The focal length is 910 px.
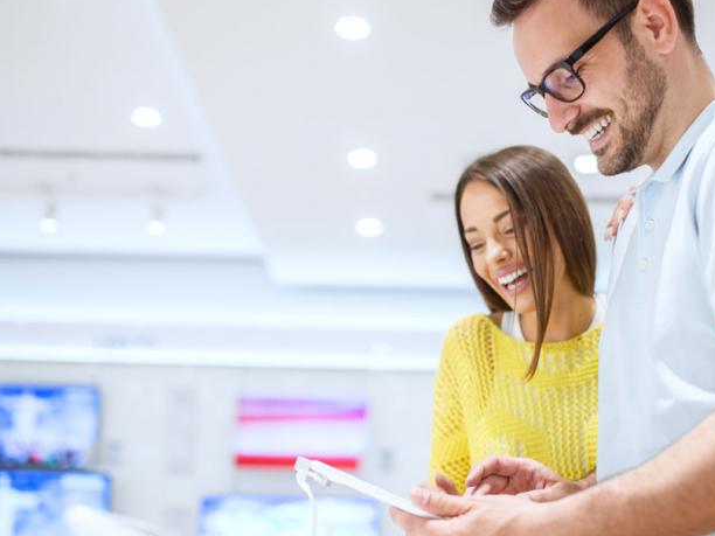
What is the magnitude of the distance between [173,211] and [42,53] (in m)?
2.15

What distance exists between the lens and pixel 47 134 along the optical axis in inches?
194

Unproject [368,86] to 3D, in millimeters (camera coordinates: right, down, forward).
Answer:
(48, -761, 3811)

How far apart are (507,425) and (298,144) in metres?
3.01

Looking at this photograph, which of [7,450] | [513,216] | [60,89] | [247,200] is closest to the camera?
[513,216]

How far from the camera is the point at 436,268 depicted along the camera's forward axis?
632cm

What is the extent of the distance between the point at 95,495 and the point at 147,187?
221 centimetres

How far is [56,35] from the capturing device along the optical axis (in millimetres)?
3846

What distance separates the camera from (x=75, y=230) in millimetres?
6383

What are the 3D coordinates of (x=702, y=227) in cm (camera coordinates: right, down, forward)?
(34, -4, 88)

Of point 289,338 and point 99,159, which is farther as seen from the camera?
point 289,338

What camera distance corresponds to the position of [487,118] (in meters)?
4.08

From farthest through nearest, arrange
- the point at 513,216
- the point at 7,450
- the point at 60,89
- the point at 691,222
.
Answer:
the point at 7,450 > the point at 60,89 > the point at 513,216 > the point at 691,222

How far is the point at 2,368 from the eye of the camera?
675cm

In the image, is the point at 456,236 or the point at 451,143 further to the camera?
the point at 456,236

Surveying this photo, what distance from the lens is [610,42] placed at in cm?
105

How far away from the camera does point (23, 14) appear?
3.68m

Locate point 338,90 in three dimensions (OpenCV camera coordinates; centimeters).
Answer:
(-8, -75, 385)

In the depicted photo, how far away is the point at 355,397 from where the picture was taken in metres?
6.56

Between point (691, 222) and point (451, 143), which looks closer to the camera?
point (691, 222)

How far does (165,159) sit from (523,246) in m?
3.90

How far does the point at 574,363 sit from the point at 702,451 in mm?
830

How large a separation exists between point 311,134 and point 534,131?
1049 millimetres
